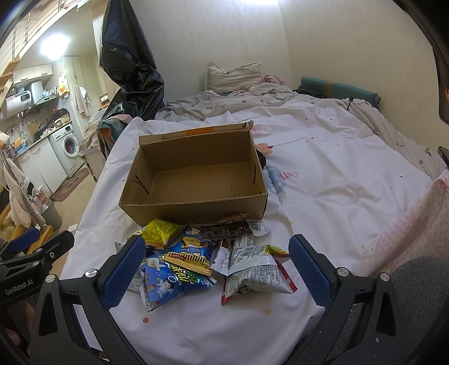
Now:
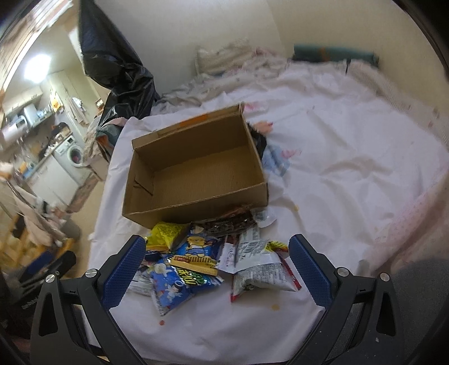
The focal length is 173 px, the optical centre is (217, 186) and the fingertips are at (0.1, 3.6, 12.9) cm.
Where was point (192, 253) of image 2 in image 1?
[188, 251]
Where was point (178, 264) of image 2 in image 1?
[172, 261]
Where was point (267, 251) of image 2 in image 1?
[266, 253]
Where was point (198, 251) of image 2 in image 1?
[194, 251]
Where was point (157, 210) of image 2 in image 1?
[157, 206]
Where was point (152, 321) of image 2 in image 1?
[134, 317]
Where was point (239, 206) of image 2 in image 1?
[237, 214]
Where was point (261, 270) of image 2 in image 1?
[259, 271]
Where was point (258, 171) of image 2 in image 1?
[259, 184]
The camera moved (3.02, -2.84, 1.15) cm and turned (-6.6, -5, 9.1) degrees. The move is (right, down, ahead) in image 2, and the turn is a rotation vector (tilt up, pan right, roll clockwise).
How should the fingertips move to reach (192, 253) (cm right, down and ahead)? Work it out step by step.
Same point in image 1: (188, 251)
Lens distortion: small
With the camera's turn undone = (188, 251) rotated by (6.6, 5, -9.1) degrees = (213, 231)
Shift in y = 231 - 253 = -22 px
Pixels from centre = 231 - 186 = 45 px
Depth = (focal length × move down - pixels from centre × move ahead) / shift = (173 × (-2.84) - 45 × 1.15) / (-22) = (-491.32 - 51.75) / (-22) = -543.07 / (-22) = 24.7 cm
Right of the camera ≈ -3.8 cm
Down from the camera ≈ 10.1 cm
Offset = (right, down, depth) - fingertips = (-3.8, 10.1, 24.7) - (0.1, 3.6, 12.9) = (-3.9, 6.5, 11.8) cm
Between the fingers? no
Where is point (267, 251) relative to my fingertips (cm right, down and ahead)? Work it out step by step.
Same point in image 1: (266, 253)
Lens distortion: small
With the camera's turn undone = (266, 253) rotated by (6.6, 5, -9.1) degrees = (289, 223)
Shift in y = 223 - 251 = -28 px
Pixels from centre = 223 - 186 = 37 px
Depth = (focal length × move down - pixels from centre × move ahead) / shift = (173 × (-2.84) - 37 × 1.15) / (-28) = (-491.32 - 42.55) / (-28) = -533.87 / (-28) = 19.1 cm
Right of the camera ≈ 6.0 cm
Down from the camera ≈ 7.7 cm
Offset = (right, down, depth) - fingertips = (6.0, 7.7, 19.1) - (0.1, 3.6, 12.9) = (5.9, 4.1, 6.2) cm
Between the fingers? no
